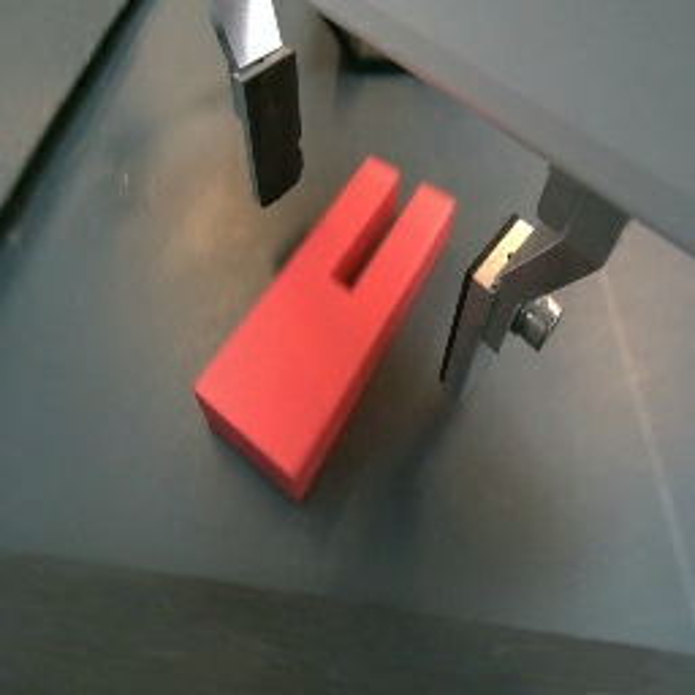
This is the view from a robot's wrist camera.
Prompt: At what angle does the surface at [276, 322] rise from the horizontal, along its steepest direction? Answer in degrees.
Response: 1

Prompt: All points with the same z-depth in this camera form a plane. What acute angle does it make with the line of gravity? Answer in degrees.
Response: 55

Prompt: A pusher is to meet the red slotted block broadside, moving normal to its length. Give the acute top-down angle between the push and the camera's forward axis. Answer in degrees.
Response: 56

